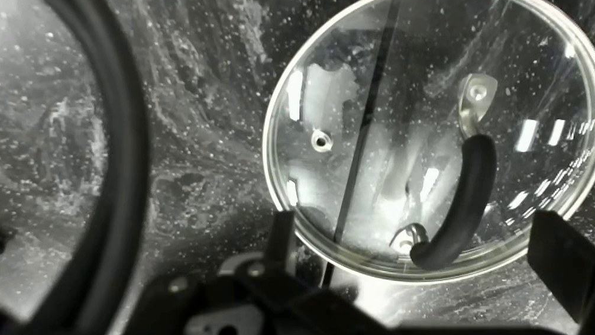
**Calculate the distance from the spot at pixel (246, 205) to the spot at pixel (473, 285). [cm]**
15.3cm

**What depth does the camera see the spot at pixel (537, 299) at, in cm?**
27.2cm

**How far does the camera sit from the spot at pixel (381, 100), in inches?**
8.4in

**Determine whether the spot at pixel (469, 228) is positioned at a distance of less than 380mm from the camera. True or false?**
True

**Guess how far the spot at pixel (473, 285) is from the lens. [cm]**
27.0cm

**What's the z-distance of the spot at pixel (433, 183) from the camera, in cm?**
23.4cm

